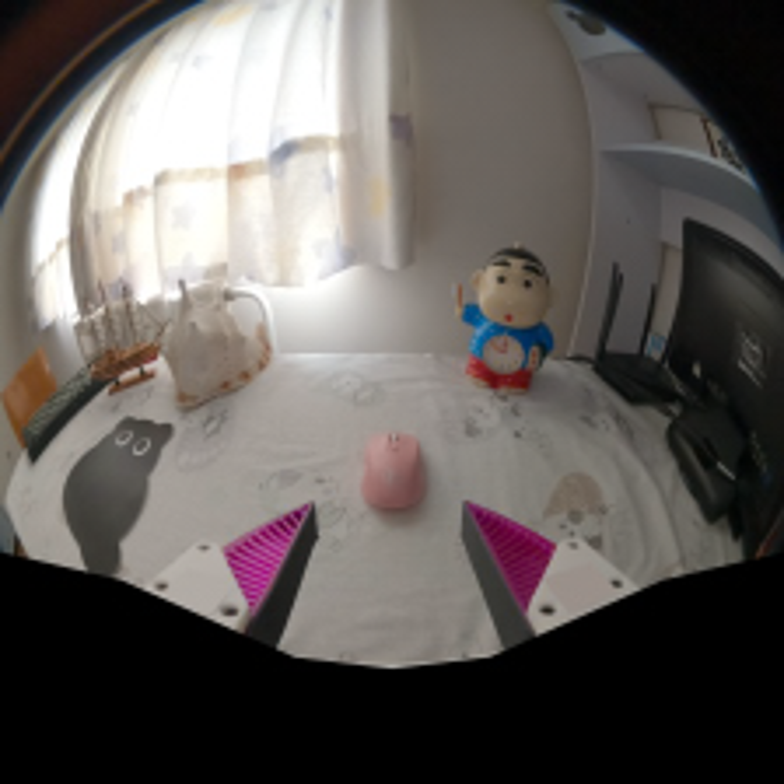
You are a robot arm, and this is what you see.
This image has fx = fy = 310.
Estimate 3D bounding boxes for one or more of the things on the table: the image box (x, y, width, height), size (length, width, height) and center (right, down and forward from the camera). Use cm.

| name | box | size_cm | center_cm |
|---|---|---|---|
| pink computer mouse | [360, 434, 67, 77] | [7.7, 6.4, 3.5] | [0.2, 8.7, 31.6] |

